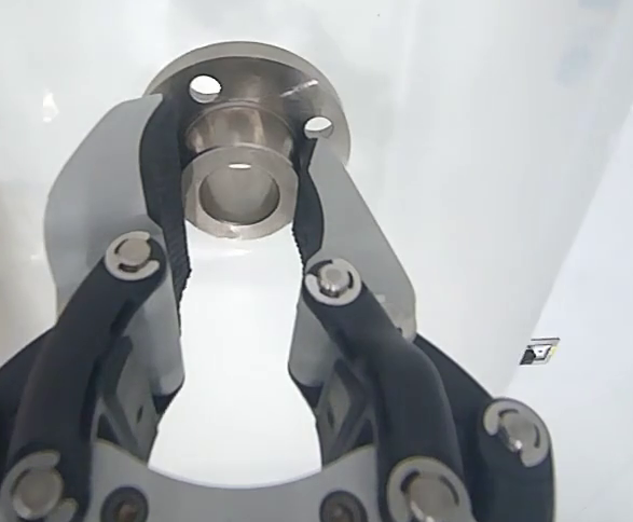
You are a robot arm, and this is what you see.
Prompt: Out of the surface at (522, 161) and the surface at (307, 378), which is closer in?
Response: surface at (307, 378)

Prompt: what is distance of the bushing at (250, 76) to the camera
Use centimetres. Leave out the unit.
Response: 11.8

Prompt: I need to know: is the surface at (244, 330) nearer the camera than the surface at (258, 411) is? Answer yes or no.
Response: Yes

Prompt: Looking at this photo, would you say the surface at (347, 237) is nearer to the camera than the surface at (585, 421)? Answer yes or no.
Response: Yes

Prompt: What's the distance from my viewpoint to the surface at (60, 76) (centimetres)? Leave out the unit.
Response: 16.8

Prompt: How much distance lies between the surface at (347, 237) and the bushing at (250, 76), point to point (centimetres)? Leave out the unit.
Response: 4.7

